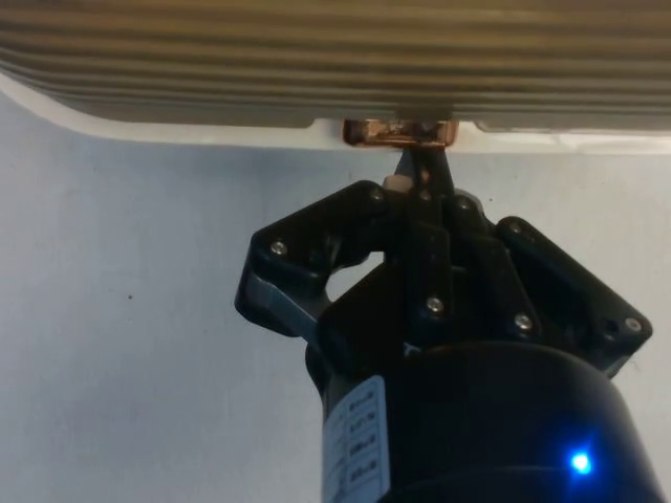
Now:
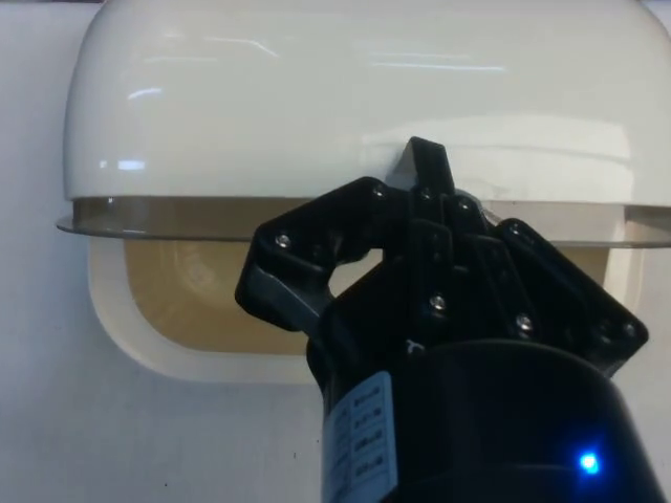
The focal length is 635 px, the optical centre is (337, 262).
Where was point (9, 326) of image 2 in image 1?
out of view
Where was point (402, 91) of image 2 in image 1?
out of view
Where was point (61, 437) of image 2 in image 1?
out of view
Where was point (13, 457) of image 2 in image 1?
out of view
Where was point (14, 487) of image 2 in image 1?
out of view
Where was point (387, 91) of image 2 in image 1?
out of view
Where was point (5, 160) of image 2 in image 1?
out of view
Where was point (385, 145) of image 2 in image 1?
out of view
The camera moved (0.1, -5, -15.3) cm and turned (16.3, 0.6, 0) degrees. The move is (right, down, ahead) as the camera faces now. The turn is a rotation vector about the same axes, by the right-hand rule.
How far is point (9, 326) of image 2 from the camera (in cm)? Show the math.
Match in image 1: out of view, so can't triangulate
Estimated depth ≈ 54.9 cm
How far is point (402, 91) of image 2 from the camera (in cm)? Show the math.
Match in image 1: out of view, so can't triangulate
Estimated depth ≈ 28.5 cm
